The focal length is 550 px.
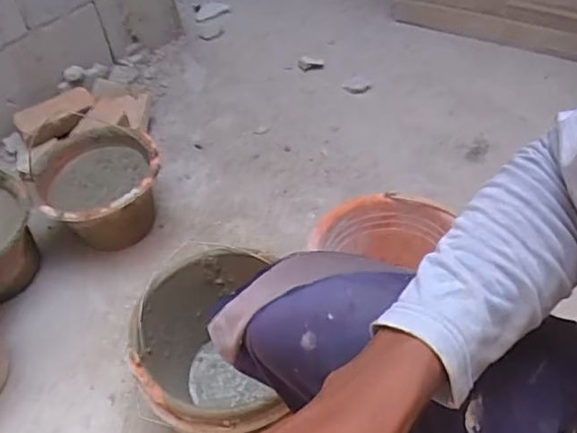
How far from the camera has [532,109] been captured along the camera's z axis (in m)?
1.335

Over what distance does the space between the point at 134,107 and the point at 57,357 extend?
0.653m

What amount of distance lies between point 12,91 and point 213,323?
43.92 inches

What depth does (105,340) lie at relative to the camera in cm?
95.9

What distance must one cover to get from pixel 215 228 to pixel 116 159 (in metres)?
0.244

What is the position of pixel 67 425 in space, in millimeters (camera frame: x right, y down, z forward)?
(-358, 338, 873)

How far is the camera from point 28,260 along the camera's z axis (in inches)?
41.46

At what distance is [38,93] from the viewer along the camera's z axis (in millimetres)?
1382

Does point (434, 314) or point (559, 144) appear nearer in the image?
point (434, 314)

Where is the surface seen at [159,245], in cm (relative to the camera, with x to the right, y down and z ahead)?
(-26.1, 5.9, 111.1)

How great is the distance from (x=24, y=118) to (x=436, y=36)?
3.726 feet

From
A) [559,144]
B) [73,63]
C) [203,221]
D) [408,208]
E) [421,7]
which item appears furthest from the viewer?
[421,7]

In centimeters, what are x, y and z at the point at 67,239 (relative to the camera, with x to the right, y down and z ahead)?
(-46.8, 4.8, 115.8)

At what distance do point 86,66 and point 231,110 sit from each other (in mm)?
403

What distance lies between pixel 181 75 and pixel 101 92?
0.266 meters

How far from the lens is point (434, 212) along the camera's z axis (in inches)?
35.37

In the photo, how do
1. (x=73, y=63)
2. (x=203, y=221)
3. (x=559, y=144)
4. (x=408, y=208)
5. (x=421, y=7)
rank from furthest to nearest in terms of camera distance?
1. (x=421, y=7)
2. (x=73, y=63)
3. (x=203, y=221)
4. (x=408, y=208)
5. (x=559, y=144)

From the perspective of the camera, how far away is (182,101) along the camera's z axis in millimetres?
1532

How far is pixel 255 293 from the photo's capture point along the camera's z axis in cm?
43.4

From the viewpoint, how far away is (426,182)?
3.826 feet

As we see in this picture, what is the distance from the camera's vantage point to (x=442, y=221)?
0.901 meters

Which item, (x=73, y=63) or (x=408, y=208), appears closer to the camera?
(x=408, y=208)

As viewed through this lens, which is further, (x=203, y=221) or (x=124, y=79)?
(x=124, y=79)
